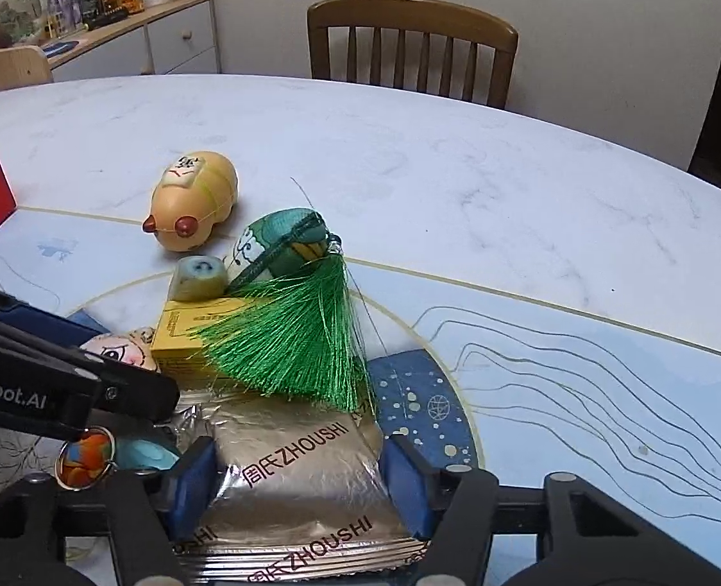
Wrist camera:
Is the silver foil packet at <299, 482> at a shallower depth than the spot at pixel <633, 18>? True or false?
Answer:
True
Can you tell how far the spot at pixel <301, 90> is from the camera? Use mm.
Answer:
The spot at pixel <301, 90> sits 482 millimeters from the camera.
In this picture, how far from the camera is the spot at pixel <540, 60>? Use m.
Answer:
The spot at pixel <540, 60> is at a depth of 0.974 meters.
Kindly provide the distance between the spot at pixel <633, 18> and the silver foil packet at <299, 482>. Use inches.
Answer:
The vector from the spot at pixel <633, 18> to the silver foil packet at <299, 482> has a length of 46.5 inches.
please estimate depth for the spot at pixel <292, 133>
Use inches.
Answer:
The spot at pixel <292, 133> appears at a camera distance of 15.8 inches.
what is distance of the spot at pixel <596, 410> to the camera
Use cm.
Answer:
Looking through the camera, the spot at pixel <596, 410> is about 21.0 centimeters away.
